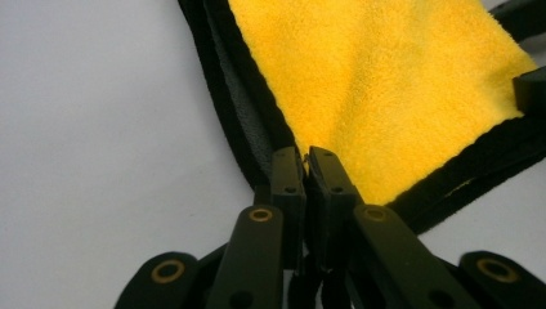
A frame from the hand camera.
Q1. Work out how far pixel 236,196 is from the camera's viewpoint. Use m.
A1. 0.129 m

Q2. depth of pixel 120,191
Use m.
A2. 0.129 m

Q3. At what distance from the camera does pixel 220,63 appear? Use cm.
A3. 14.1 cm

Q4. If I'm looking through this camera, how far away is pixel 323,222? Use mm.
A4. 77 mm

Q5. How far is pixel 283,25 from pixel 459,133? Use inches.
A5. 3.8 in

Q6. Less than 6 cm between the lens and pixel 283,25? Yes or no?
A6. no

